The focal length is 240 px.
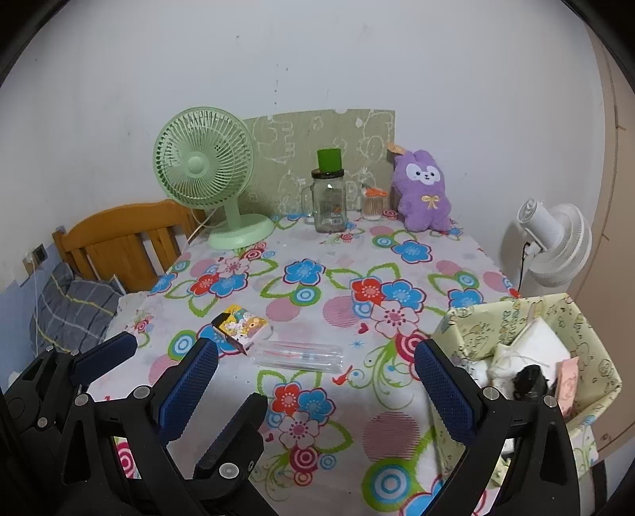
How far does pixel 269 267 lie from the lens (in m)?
0.45

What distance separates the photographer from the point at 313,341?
0.990 feet

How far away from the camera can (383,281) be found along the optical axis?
1.278 ft

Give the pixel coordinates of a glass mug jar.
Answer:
[328,203]

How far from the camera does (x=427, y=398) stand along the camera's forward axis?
0.711ft

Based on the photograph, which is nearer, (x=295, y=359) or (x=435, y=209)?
(x=295, y=359)

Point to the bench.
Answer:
(122, 239)

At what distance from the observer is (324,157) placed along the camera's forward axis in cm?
46.8

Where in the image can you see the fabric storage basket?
(528, 357)

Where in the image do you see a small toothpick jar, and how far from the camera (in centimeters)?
[372, 206], 57.4 centimeters

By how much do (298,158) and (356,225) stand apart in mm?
235

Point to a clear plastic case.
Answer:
(302, 355)

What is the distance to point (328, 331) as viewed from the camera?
1.033 feet

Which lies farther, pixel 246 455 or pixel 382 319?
pixel 382 319

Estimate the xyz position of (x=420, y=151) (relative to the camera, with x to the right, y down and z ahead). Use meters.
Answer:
(0.272, -0.313, 0.540)

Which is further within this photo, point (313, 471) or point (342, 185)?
point (342, 185)

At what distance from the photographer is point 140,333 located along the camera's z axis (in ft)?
1.06

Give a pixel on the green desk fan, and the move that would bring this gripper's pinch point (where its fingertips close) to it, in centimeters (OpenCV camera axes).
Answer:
[206,171], offset (-20.1, -22.2, 26.2)

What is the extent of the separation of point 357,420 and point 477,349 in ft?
0.48

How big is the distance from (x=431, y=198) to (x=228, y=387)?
0.54m

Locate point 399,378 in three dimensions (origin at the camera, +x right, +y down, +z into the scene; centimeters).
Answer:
(9.3, 11.9, 24.4)

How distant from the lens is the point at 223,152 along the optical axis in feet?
1.25

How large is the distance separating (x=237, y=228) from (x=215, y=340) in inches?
12.93
